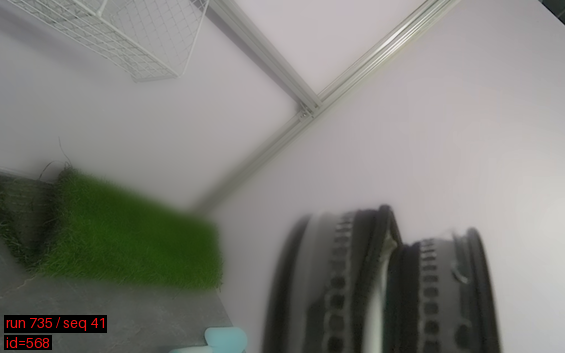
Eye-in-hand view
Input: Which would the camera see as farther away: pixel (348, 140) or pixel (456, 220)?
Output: Pixel (348, 140)
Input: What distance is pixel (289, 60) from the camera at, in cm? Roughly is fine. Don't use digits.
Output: Seventy-seven centimetres
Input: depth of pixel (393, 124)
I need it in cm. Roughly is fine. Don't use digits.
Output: Eighty-three centimetres
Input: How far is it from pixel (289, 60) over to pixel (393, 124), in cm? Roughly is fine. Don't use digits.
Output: Twenty-seven centimetres
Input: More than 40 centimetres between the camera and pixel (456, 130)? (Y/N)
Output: Y
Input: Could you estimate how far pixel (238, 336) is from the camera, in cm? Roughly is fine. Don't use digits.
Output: Seventy-six centimetres
